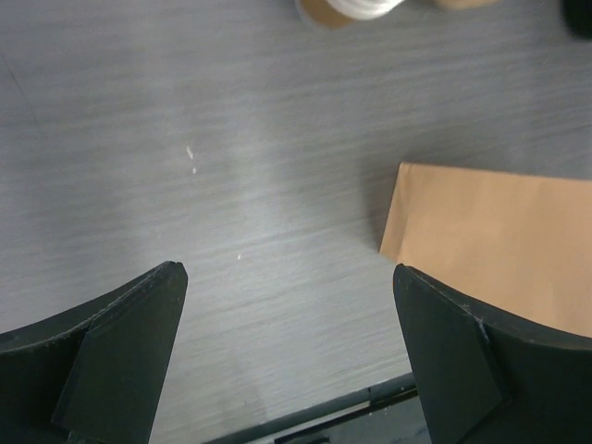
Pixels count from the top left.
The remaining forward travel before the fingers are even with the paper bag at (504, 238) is 3 inches.
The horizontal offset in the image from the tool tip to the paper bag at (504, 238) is 6 inches right.
